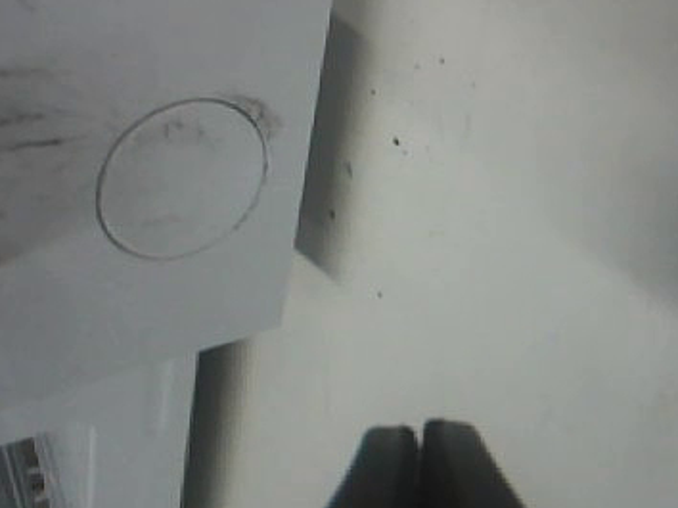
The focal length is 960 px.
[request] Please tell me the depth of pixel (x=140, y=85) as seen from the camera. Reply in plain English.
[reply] Pixel (x=140, y=85) sits about 17.1 centimeters away.
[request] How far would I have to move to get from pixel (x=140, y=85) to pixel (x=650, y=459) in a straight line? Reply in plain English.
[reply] roughly 11.1 centimeters
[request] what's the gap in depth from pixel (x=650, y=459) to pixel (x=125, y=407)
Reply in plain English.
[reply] 4.8 centimeters.
